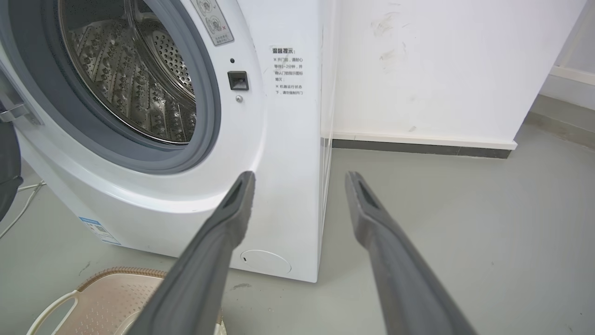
(1) Say whether the surface at column 340, row 186 is located less than 190 centimetres from the camera that shot this.
Solution: Yes
(2) Say whether the dark skirting strip at column 418, row 149 is located less than 65 centimetres from the camera that shot this.
Solution: No
(3) Say whether the surface at column 339, row 163 is located less than 200 centimetres from the camera that shot this.
Solution: Yes
(4) Say whether the surface at column 549, row 195 is located less than 160 centimetres from the camera that shot this.
Solution: Yes
(5) Say whether the surface at column 287, row 45 is located less than 50 centimetres from the camera that shot this.
Solution: Yes
(6) Say whether the surface at column 422, row 146 is located less than 200 centimetres from the camera that shot this.
Solution: Yes
